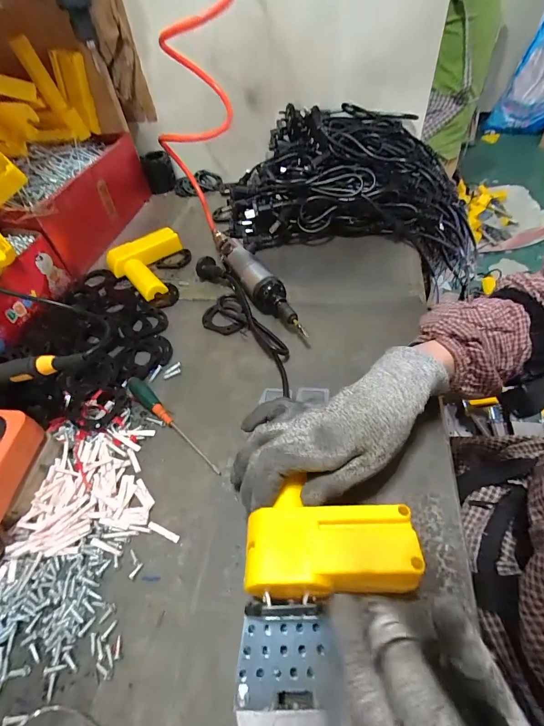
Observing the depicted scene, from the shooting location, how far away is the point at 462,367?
285mm

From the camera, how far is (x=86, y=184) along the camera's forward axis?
537mm

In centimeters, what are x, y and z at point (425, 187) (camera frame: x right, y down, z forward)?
(24.4, -28.0, 54.9)

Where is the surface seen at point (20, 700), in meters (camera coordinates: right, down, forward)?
(-0.170, 0.227, 0.232)

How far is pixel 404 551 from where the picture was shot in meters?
0.22

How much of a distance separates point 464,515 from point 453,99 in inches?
40.26

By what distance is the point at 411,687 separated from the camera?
5.66 inches

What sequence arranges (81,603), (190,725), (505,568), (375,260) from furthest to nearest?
(375,260), (505,568), (81,603), (190,725)

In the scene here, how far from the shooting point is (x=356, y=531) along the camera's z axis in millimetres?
231

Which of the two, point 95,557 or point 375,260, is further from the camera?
point 375,260

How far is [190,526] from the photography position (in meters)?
0.29

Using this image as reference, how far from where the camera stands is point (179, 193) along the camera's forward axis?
69.3cm

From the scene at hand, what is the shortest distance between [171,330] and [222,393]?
123mm

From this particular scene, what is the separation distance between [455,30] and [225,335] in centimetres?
94.9

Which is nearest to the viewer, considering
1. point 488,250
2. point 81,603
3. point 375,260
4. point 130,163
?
point 81,603

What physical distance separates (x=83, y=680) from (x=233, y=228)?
542mm

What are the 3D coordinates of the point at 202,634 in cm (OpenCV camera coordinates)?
(-4.9, 19.1, 24.3)

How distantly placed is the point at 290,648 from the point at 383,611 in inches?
2.87

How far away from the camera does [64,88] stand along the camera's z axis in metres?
0.59

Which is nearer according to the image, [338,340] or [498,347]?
[498,347]

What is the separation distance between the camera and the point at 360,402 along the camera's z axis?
0.867 feet

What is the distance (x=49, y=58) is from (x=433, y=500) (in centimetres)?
81.9

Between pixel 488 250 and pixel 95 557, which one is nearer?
pixel 95 557
